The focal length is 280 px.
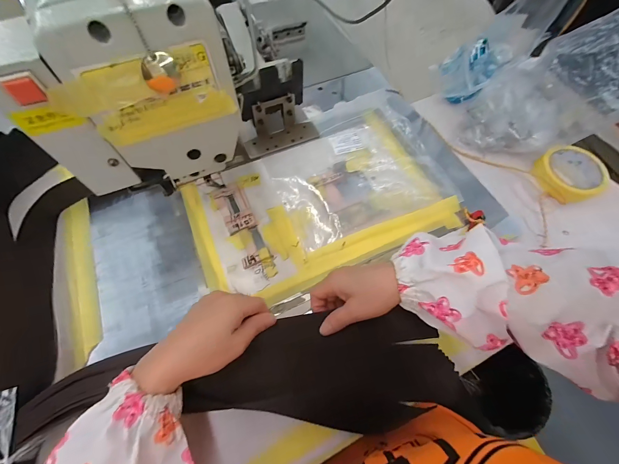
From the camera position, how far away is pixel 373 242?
38.3cm

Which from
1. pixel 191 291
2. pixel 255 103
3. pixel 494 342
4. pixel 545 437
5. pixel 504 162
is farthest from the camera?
pixel 545 437

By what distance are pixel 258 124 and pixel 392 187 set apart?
234 mm

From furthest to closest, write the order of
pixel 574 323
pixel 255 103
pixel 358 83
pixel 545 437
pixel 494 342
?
pixel 545 437
pixel 358 83
pixel 255 103
pixel 494 342
pixel 574 323

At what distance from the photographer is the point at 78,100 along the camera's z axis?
0.192 m

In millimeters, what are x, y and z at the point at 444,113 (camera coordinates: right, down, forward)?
(250, -221, 512)

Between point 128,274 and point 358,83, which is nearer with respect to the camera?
point 128,274

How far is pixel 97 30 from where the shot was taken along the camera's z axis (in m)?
0.171

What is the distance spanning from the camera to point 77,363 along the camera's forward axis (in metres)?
0.311

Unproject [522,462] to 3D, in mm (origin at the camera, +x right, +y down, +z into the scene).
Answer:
(133, 144, 172)

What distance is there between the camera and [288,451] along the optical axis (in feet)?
0.998

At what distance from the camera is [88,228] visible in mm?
386

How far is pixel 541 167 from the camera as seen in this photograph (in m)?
0.439

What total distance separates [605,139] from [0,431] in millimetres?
894

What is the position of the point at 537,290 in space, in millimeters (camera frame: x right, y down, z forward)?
(185, 48, 223)

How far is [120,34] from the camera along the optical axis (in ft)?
0.582

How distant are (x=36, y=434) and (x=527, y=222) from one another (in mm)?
638

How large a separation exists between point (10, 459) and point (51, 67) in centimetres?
32.4

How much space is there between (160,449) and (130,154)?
0.788 feet

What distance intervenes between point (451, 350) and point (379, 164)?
0.279 metres

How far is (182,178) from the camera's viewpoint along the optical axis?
31.4 centimetres

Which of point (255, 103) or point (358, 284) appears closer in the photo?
point (358, 284)

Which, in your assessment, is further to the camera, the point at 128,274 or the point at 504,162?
the point at 504,162
